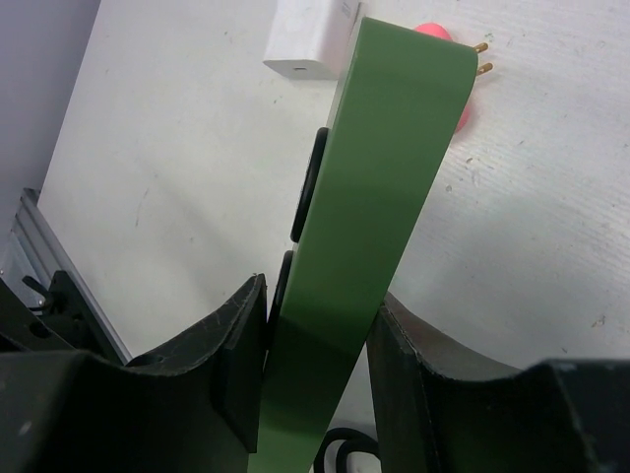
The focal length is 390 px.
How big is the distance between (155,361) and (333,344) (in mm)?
58

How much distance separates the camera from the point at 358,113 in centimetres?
9.2

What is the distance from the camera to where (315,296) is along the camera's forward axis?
0.11 metres

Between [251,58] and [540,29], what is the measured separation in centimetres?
21.8

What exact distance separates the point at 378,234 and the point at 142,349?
0.36 m

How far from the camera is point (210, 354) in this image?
76 millimetres

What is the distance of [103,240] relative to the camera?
44.7 cm

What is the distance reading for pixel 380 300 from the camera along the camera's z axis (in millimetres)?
111

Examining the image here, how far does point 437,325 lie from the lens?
0.716ft

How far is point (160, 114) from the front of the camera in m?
0.40

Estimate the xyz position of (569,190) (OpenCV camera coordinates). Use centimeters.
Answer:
(12.0, -2.5, 18.6)

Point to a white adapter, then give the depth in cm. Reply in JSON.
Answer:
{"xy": [310, 34], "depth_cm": 24.7}

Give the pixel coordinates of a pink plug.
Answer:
(463, 117)

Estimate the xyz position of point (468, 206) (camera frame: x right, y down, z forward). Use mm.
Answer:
(80, -20, 213)

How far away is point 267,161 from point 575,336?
0.757ft

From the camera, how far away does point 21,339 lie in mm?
160

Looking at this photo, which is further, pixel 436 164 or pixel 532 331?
pixel 532 331

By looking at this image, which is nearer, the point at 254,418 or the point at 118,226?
the point at 254,418
